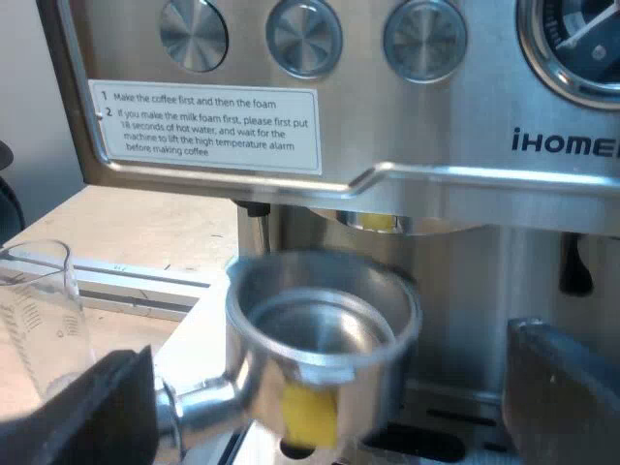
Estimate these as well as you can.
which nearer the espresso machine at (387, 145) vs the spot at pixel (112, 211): The espresso machine at (387, 145)
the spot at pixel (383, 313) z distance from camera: 202 millimeters
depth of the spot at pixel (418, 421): 321 millimeters
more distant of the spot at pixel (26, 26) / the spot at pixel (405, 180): The spot at pixel (26, 26)
